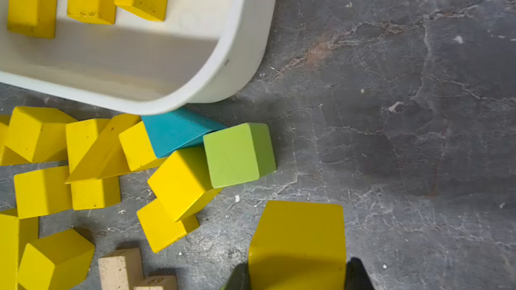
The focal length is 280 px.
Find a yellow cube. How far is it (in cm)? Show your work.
Location: (57, 257)
Opposite edges: (43, 237), (69, 289)
Size in pixels = √((69 − 43)² + (289 − 237)²) = 58 px
Real size ≈ 4.0 cm
Depth = focal length × real size / size in pixels = 280 × 4.0 / 58 = 19.3 cm
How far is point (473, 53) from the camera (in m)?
0.151
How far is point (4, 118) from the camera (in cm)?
21.3
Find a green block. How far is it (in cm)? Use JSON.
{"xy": [238, 147], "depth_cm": 15.3}
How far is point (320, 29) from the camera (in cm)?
17.2
